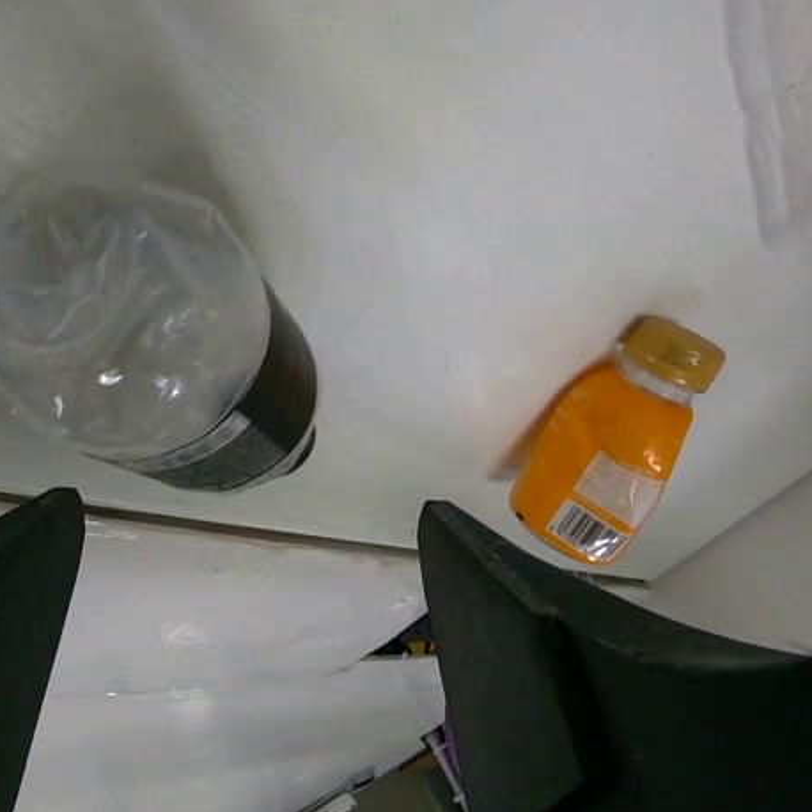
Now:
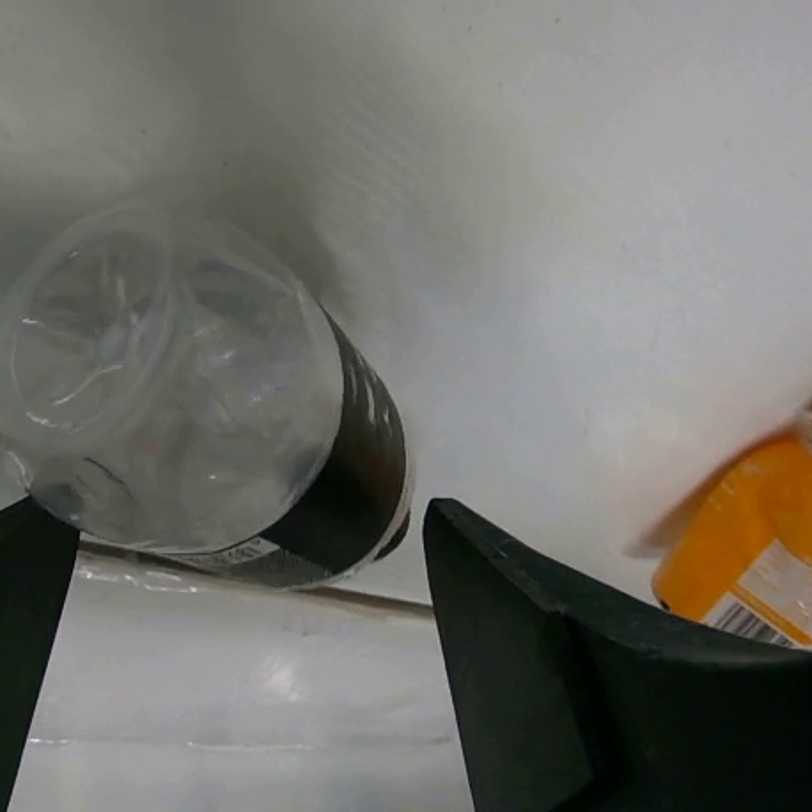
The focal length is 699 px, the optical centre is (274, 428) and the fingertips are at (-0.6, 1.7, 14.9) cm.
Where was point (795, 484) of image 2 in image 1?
[611, 403]
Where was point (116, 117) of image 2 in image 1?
[38, 99]
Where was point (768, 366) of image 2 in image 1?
[585, 305]
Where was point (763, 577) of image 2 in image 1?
[592, 482]
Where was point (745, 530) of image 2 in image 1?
[577, 446]
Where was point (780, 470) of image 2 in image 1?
[601, 393]
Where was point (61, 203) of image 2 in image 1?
out of view
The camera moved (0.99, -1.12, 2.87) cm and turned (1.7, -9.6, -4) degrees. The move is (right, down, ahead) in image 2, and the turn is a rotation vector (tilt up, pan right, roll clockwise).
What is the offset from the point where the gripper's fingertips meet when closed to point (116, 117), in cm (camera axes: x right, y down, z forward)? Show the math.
Same point in image 1: (38, 99)
Lens distortion: small
Corrected for the turn = (38, 99) rotated by (-1.7, 9.6, 4) degrees = (186, 125)
Parallax in x = 186 - 116 = 70 px
Pixels from centre = 186 - 274 = -88 px
Depth = (focal length × move right - pixels from centre × move ahead) / parallax = (699 × 0.99 - (-88) × 2.87) / 70 = (692.01 - (-252.56)) / 70 = 944.57 / 70 = 13.5 cm
Right of the camera = (x - centre x) × depth / focal length = (116 - 274) × 13.5 / 699 = -3.1 cm
Down from the camera = (y - centre y) × depth / focal length = (117 - 428) × 13.5 / 699 = -6.0 cm
Offset = (right, down, depth) - fingertips = (-3.1, -6.0, 13.5) - (-0.6, 1.7, 14.9) = (-2.5, -7.7, -1.4) cm
Between the fingers? no
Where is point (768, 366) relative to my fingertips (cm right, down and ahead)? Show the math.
Same point in image 1: (585, 305)
Lens distortion: small, but the parallax is too slight for a reliable depth
Estimated depth ≈ 24.7 cm
Right of the camera ≈ 17.7 cm
Down from the camera ≈ -2.2 cm
Offset = (right, down, depth) - fingertips = (17.7, -2.2, 24.7) - (-0.6, 1.7, 14.9) = (18.3, -3.9, 9.8) cm
Between the fingers? no
